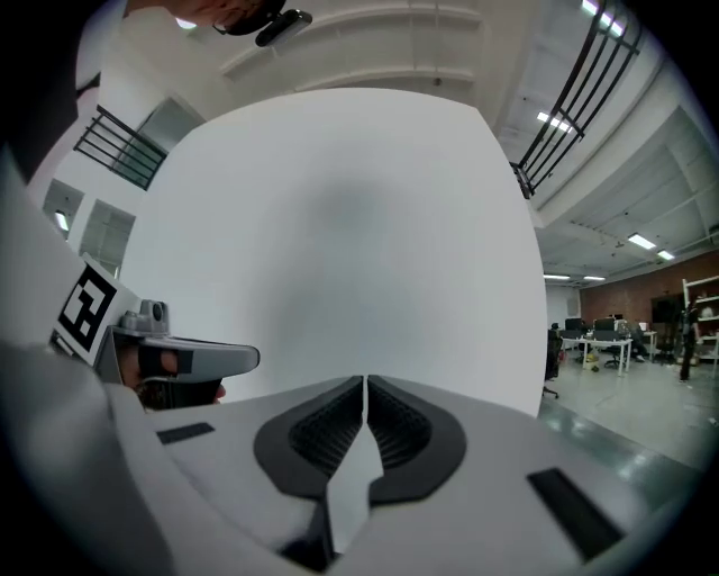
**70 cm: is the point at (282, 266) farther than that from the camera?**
Nope.

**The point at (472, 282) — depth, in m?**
~0.336 m.

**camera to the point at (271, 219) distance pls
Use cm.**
~46.7 cm.

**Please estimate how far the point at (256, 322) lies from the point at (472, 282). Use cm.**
~55.1 cm.

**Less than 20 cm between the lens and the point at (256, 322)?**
Nope.

